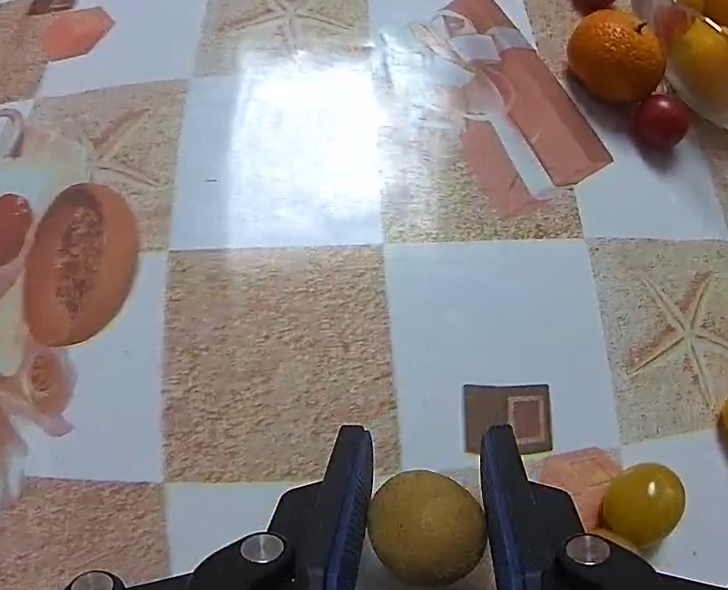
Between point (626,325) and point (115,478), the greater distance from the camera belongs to point (626,325).
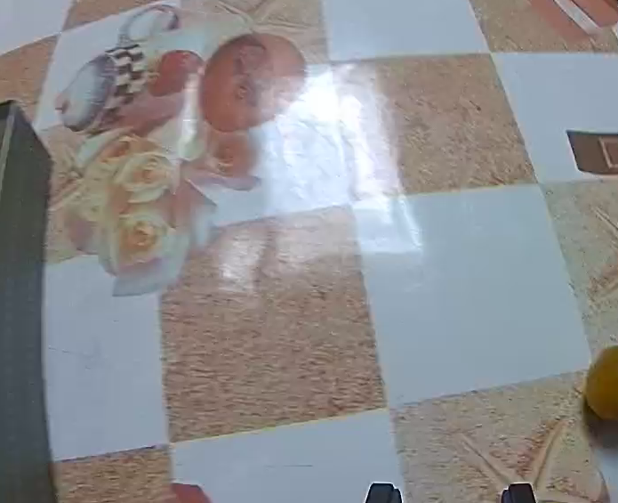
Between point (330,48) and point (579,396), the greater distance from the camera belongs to point (330,48).
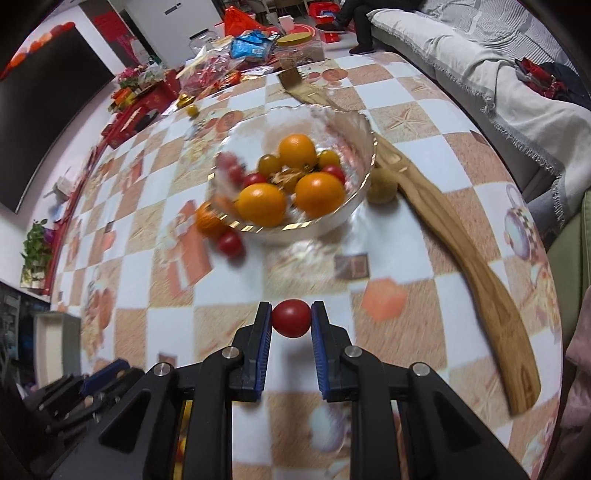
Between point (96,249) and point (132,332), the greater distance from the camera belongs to point (96,249).
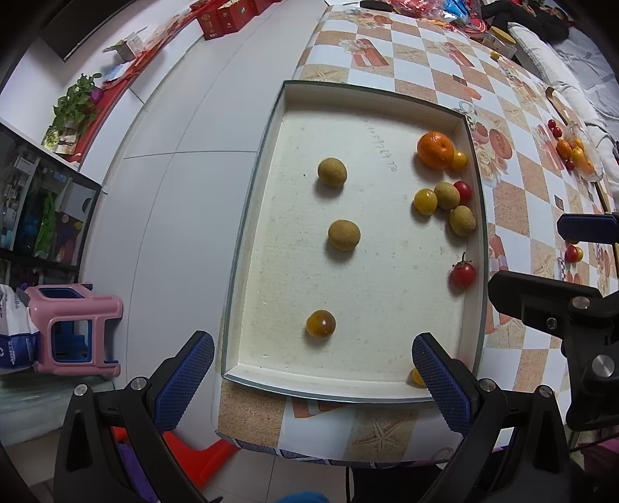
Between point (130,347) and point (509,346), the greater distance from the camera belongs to point (130,347).
